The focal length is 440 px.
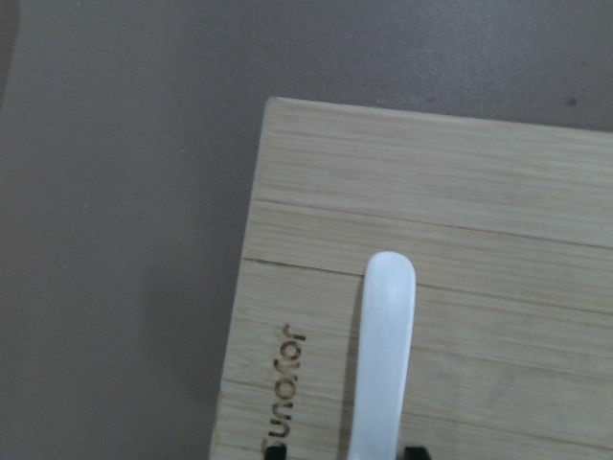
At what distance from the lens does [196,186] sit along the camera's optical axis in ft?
0.614

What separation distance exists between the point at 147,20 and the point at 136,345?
5.57 inches

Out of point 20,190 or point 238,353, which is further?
point 20,190

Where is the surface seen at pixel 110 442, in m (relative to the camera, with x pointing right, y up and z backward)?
(-0.081, -0.087, -0.181)

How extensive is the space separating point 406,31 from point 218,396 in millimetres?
163

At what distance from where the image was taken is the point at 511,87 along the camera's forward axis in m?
0.178

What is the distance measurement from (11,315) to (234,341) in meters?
0.104

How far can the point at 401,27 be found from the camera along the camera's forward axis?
7.29 inches

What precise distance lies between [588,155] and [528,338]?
0.068 metres

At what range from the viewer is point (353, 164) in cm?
16.5

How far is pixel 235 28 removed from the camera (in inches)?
7.57

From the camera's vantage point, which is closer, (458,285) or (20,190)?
(458,285)

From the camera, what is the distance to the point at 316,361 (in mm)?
159

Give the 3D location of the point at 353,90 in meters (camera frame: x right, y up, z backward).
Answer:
(0.019, 0.058, -0.185)

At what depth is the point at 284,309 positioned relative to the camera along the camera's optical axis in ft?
0.531

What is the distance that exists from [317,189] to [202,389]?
9.3cm

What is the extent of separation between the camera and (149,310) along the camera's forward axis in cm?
18.4

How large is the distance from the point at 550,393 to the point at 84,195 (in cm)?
19.7

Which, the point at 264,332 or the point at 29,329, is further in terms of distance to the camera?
the point at 29,329

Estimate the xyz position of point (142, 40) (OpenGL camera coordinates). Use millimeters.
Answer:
(-73, 83, -196)

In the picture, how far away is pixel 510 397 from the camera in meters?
0.152
